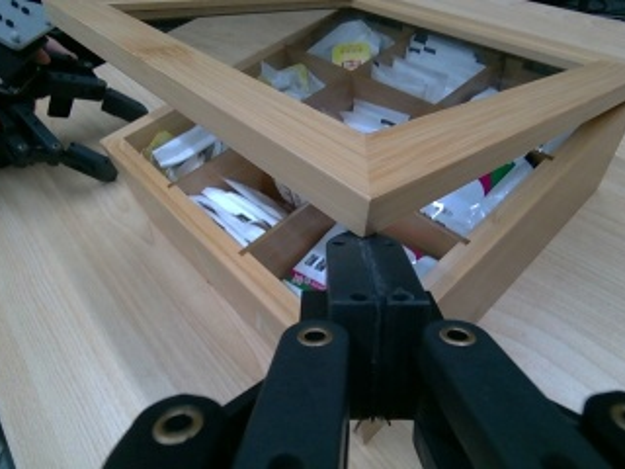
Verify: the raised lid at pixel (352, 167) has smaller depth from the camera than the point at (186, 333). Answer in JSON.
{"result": true}
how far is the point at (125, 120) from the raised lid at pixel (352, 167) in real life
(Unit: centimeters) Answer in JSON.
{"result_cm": 36.9}
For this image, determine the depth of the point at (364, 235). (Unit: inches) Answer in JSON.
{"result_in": 3.9}
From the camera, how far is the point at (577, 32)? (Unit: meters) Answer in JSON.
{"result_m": 0.411}
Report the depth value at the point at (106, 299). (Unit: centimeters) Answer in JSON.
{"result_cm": 28.6}
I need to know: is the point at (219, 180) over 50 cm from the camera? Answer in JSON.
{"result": false}
